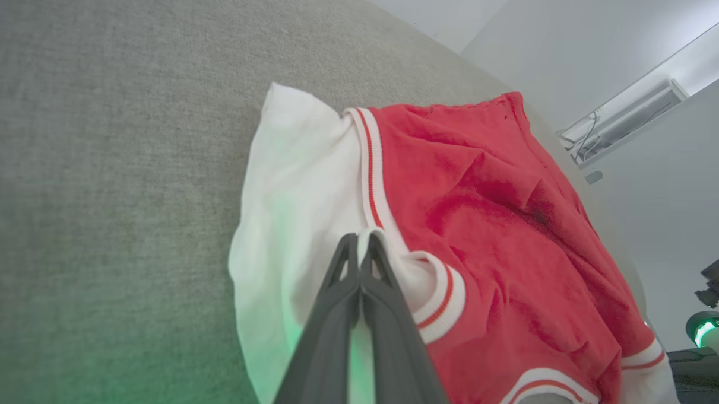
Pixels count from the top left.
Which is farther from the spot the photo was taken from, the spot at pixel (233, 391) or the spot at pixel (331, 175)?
The spot at pixel (331, 175)

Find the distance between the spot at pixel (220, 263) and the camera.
3.5in

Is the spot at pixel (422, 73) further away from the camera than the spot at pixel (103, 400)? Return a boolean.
True

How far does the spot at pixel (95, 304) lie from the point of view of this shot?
2.8in

